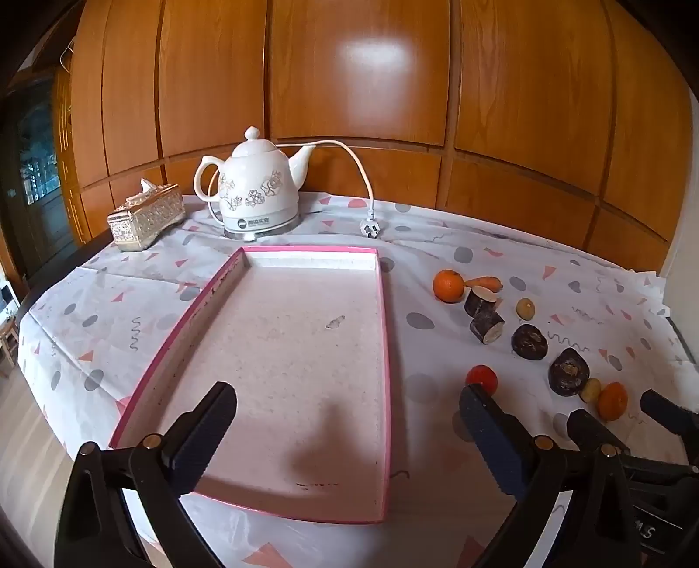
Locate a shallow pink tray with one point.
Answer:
(380, 331)

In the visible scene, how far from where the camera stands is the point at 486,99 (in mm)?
348

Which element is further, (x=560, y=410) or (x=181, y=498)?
(x=560, y=410)

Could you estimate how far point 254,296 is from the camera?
11.89 inches

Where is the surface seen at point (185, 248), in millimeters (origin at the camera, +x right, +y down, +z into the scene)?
(-297, -102, 424)

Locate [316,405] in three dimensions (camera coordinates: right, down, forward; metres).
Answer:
(-0.023, 0.076, 0.193)

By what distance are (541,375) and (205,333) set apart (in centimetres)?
35.2

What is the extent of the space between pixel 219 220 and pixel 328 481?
512 mm

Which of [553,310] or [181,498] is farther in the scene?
[553,310]

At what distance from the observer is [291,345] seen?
0.242 m

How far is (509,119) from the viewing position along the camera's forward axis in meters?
0.358

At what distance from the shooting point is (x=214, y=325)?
0.854ft

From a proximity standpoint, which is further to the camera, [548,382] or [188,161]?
[188,161]

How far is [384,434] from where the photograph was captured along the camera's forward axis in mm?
168

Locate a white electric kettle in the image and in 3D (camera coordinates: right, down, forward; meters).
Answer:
(256, 188), at (-0.148, -0.189, 0.392)

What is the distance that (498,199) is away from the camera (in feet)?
1.530

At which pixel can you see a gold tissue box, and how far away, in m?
[146, 216], 0.426 m

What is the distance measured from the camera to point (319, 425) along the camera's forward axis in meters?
0.179

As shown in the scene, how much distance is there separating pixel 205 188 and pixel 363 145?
43.2cm

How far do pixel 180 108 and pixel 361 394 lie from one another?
2.598 ft
